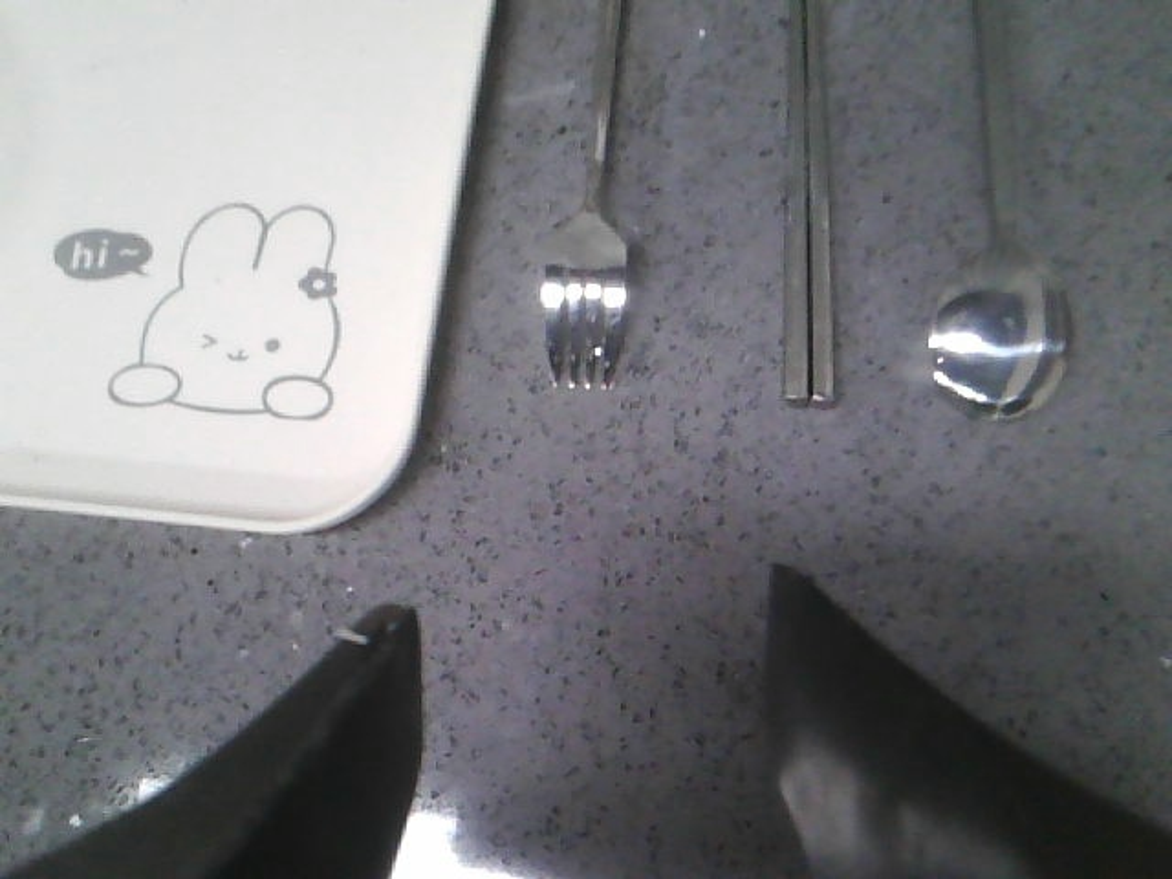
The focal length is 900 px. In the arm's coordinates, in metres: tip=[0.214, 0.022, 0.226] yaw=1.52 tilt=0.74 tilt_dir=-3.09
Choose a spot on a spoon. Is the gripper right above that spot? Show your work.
Spoon: pixel (1002, 325)
Going straight down, the gripper lands at: (645, 721)
Error right in the picture ≈ 0.105 m
Error up in the picture ≈ 0.103 m
Picture right, in the arm's axes = (cos(yaw), sin(yaw)) = (cos(1.52), sin(1.52)) = (0.051, 0.999)
Picture up, in the arm's axes = (-sin(yaw), cos(yaw)) = (-0.999, 0.051)
Move = error right × picture right + error up × picture up = 0.105 × (0.051, 0.999) + 0.103 × (-0.999, 0.051) = (-0.098, 0.110) m
New position = tip + move = (0.214, 0.022) + (-0.098, 0.110) = (0.116, 0.132) m
Length of the move = √((-0.098)² + 0.110²) = 0.147 m
Lined up (within 0.02 m)? 0.147 ≥ 0.02, so no
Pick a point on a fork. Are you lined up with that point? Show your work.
Fork: pixel (583, 288)
Going straight down, the gripper lands at: (645, 721)
Error right in the picture ≈ -0.013 m
Error up in the picture ≈ 0.120 m
Picture right, in the arm's axes = (cos(yaw), sin(yaw)) = (cos(1.52), sin(1.52)) = (0.051, 0.999)
Picture up, in the arm's axes = (-sin(yaw), cos(yaw)) = (-0.999, 0.051)
Move = error right × picture right + error up × picture up = -0.013 × (0.051, 0.999) + 0.120 × (-0.999, 0.051) = (-0.121, -0.007) m
New position = tip + move = (0.214, 0.022) + (-0.121, -0.007) = (0.093, 0.015) m
Length of the move = √((-0.121)² + (-0.007)²) = 0.121 m
Lined up (within 0.02 m)? 0.121 ≥ 0.02, so no
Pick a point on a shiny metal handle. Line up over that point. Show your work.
Shiny metal handle: pixel (612, 44)
Going straight down, the gripper lands at: (645, 721)
Error right in the picture ≈ -0.002 m
Error up in the picture ≈ 0.210 m
Picture right, in the arm's axes = (cos(yaw), sin(yaw)) = (cos(1.52), sin(1.52)) = (0.051, 0.999)
Picture up, in the arm's axes = (-sin(yaw), cos(yaw)) = (-0.999, 0.051)
Move = error right × picture right + error up × picture up = -0.002 × (0.051, 0.999) + 0.210 × (-0.999, 0.051) = (-0.210, 0.009) m
New position = tip + move = (0.214, 0.022) + (-0.210, 0.009) = (0.004, 0.031) m
Length of the move = √((-0.210)² + 0.009²) = 0.210 m
Lined up before moving (within 0.02 m)? 0.210 ≥ 0.02, so no
